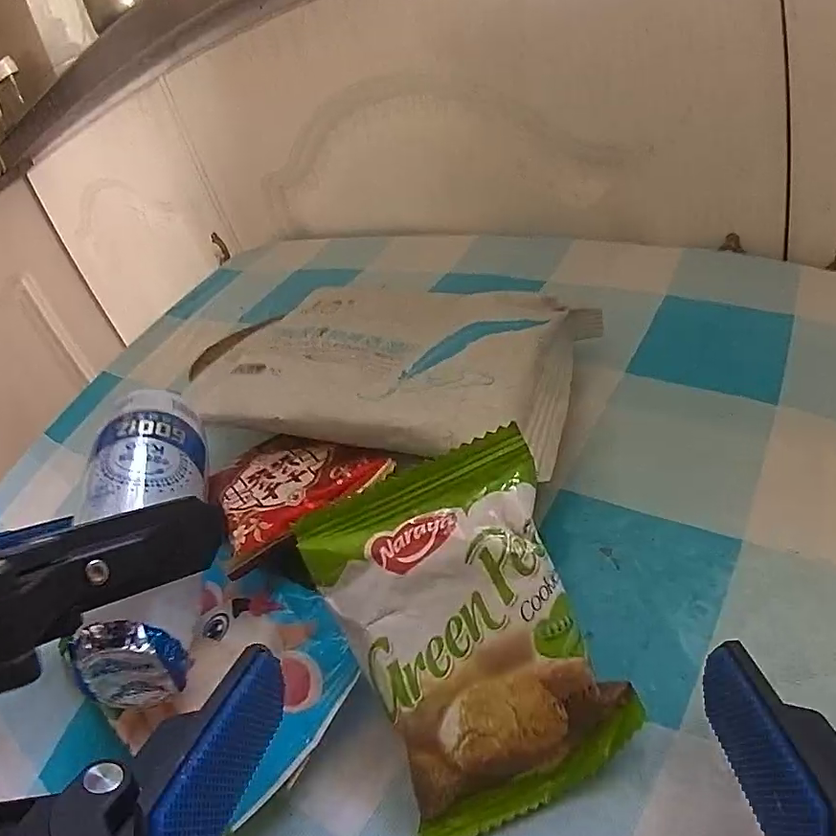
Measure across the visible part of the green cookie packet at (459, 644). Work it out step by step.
Actual size ≈ 4.4 cm
Opposite edges: (372, 684), (567, 597)
Size in the image = √((567 − 372)² + (684 − 597)²) = 214 px
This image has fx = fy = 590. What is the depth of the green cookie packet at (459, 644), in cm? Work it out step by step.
Distance = focal length × actual size ÷ size in the image = 590 × 4.4 ÷ 214 = 12.1 cm
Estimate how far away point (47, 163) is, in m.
0.448
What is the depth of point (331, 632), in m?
0.141
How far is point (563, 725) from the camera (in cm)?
11.0
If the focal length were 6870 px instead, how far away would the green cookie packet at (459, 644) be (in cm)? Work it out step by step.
Distance = focal length × actual size ÷ size in the image = 6870 × 4.4 ÷ 214 = 141.3 cm
